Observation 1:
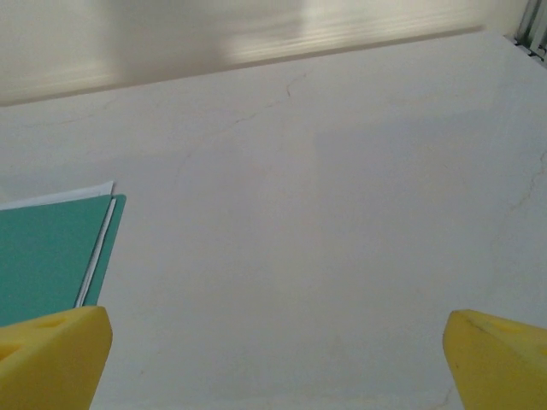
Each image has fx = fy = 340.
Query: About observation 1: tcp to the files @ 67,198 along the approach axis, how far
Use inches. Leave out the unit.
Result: 7.6
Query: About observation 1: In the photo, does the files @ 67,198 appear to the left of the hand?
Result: Yes
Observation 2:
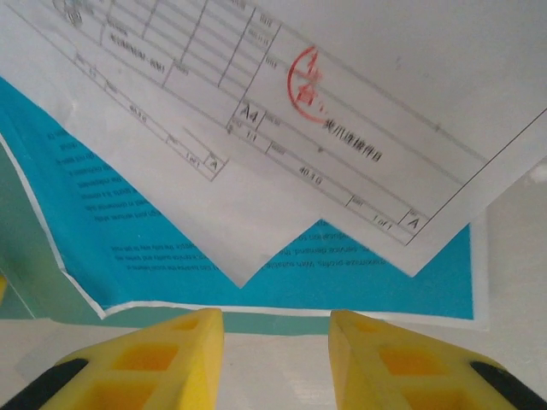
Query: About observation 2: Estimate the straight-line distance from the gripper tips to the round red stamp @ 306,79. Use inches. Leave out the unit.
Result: 3.1
